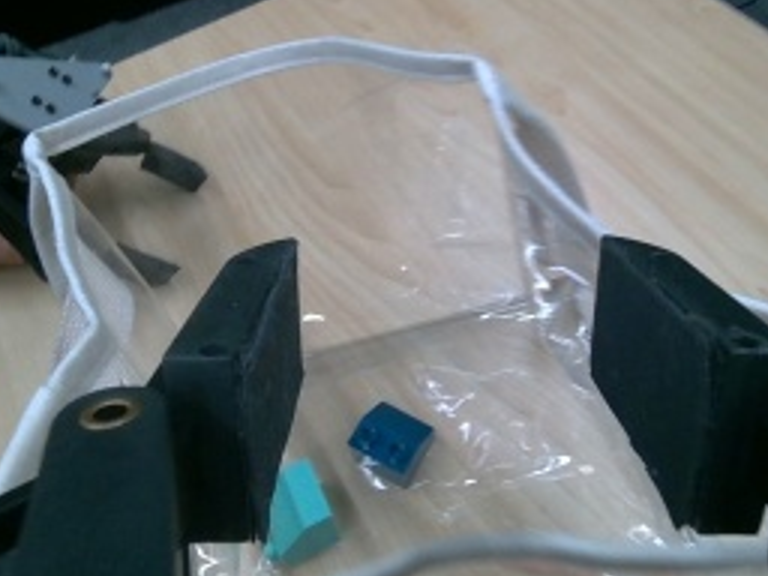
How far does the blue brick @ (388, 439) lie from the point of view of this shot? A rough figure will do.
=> 0.31 metres.
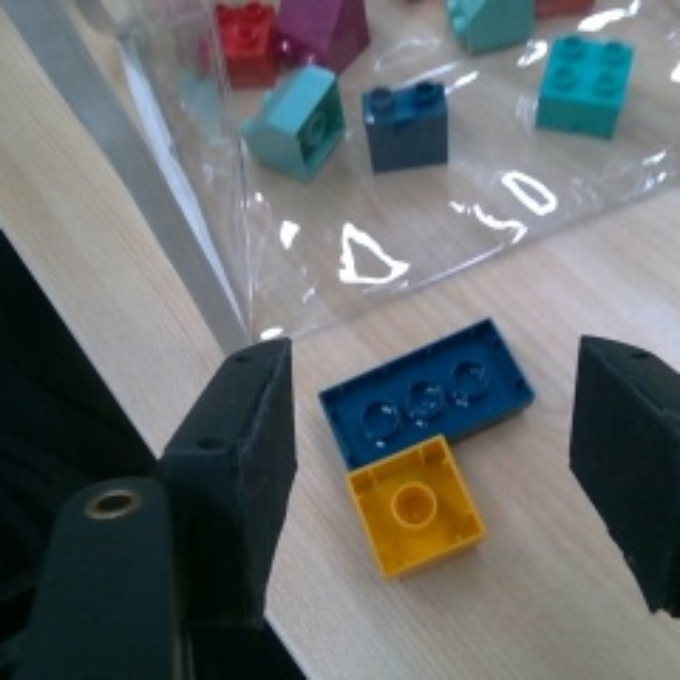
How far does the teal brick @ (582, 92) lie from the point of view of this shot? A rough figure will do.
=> 0.24 metres.
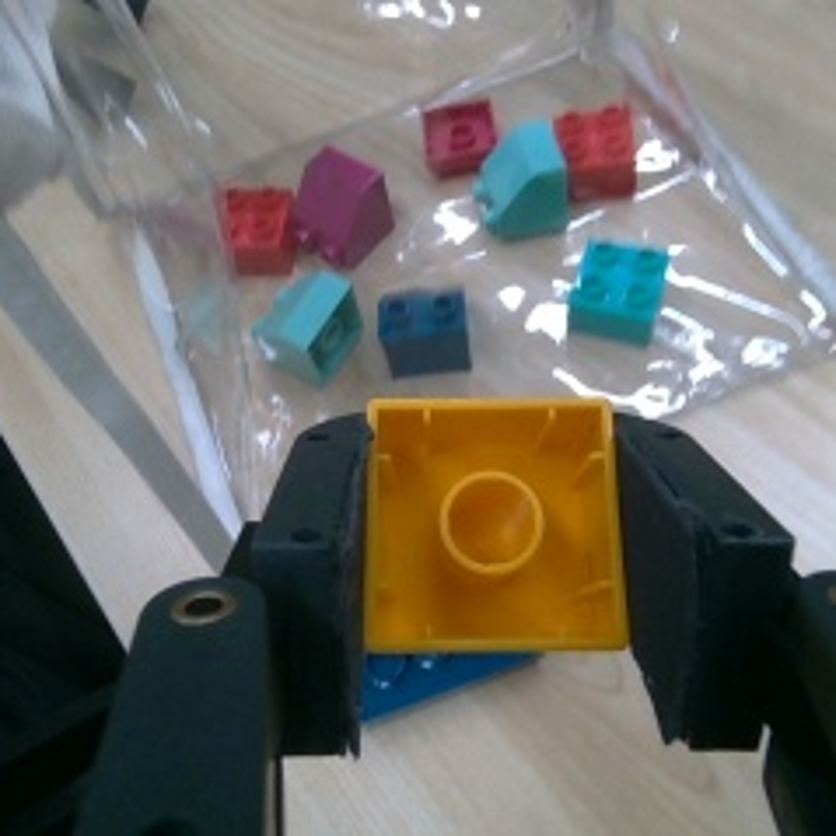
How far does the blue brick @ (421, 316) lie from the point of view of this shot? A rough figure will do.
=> 0.27 metres.
